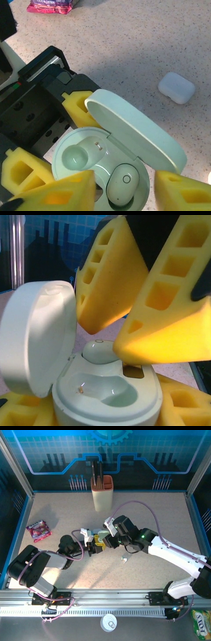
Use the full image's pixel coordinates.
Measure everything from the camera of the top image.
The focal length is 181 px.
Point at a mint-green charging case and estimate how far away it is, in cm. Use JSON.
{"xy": [101, 170], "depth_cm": 10.0}
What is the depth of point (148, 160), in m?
0.10
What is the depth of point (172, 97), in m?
0.31
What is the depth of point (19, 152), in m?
0.10
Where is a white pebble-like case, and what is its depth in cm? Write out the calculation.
Location: (176, 88)
Edge pixels: (162, 78), (190, 97)
Apparent size = sqrt((190 - 162)^2 + (97 - 78)^2) = 34 px
Physical size: about 5.8 cm
Depth = focal length * physical size / apparent size = 181 * 5.8 / 34 = 30.9 cm
